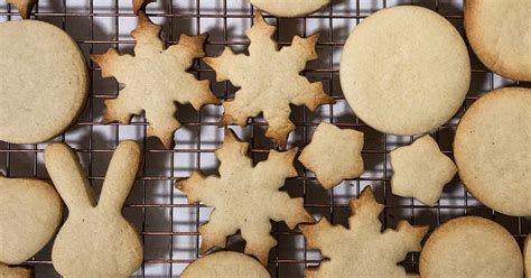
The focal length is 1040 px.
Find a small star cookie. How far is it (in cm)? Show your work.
Position in the image: (421, 170)
Endpoints: (418, 200), (424, 136)
Span in pixels = √((424 − 418)² + (200 − 136)²) = 64 px
True span ≈ 3.5 cm
Distance = focal length × true span ÷ span in pixels = 1040 × 3.5 ÷ 64 = 56.9 cm
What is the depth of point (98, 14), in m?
0.579
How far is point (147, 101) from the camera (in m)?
0.564
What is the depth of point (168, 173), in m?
0.597
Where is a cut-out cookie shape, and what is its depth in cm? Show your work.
Position in the image: (245, 197)
Endpoints: (179, 181), (313, 222)
Span in pixels = √((313 − 179)² + (222 − 181)²) = 140 px
True span ≈ 7.6 cm
Distance = focal length × true span ÷ span in pixels = 1040 × 7.6 ÷ 140 = 56.5 cm
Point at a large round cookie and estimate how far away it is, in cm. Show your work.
Position in the image: (404, 71)
Endpoints: (342, 84), (467, 56)
Span in pixels = √((467 − 342)² + (84 − 56)²) = 128 px
True span ≈ 7.0 cm
Distance = focal length × true span ÷ span in pixels = 1040 × 7.0 ÷ 128 = 56.9 cm
